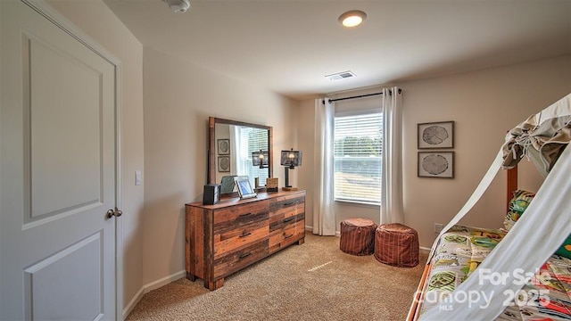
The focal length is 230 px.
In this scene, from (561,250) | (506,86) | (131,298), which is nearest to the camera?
(561,250)

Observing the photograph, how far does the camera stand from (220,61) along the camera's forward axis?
2.64m

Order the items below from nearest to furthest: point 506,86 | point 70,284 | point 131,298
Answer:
point 70,284, point 131,298, point 506,86

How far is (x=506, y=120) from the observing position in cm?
277

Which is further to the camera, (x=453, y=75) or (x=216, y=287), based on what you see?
(x=453, y=75)

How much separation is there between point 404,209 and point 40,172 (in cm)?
373

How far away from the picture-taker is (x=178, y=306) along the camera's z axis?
205 cm

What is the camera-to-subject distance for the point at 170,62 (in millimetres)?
2459

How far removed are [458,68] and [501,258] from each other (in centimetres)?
274

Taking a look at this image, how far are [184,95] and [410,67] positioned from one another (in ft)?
8.76

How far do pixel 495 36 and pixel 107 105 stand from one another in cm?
323

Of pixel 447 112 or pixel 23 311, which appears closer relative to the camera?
pixel 23 311

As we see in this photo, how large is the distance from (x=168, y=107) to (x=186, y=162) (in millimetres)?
615

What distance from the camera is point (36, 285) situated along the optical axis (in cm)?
111

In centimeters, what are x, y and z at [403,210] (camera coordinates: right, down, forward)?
(170, 72, 338)

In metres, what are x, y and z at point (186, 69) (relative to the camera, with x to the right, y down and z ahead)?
(-1.09, -1.01, 2.61)

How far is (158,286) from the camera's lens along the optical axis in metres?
2.33

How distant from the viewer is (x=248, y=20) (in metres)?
1.83

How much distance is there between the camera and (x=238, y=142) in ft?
10.5

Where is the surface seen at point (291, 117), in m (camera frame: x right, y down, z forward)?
(0.11, -0.79, 4.30)

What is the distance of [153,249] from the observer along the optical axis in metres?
2.32

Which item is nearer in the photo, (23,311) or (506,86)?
(23,311)

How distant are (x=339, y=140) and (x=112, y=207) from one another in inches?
127
